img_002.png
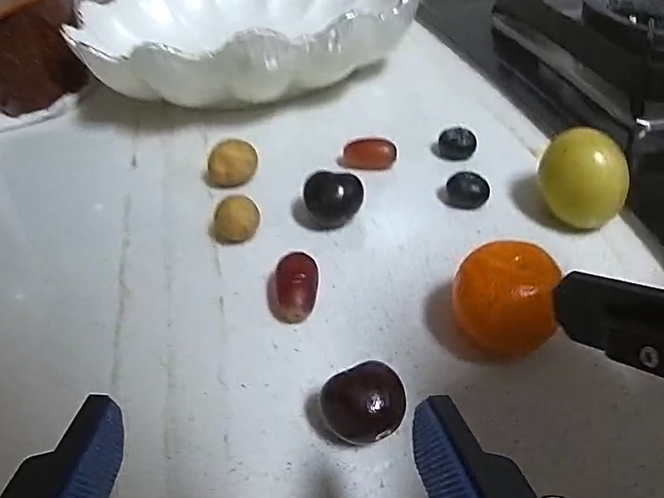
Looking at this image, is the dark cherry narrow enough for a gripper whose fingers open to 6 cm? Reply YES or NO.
YES
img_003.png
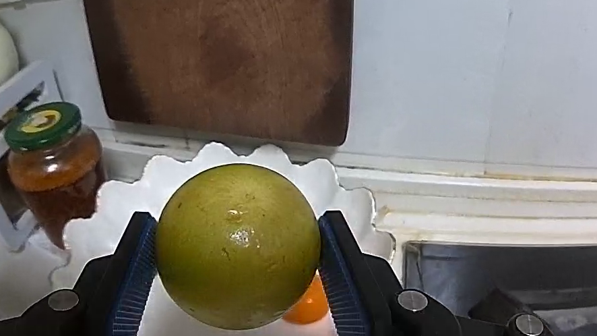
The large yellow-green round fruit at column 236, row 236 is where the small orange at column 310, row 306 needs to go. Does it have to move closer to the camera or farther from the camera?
closer
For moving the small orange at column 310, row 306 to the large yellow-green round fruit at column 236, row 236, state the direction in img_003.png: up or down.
up
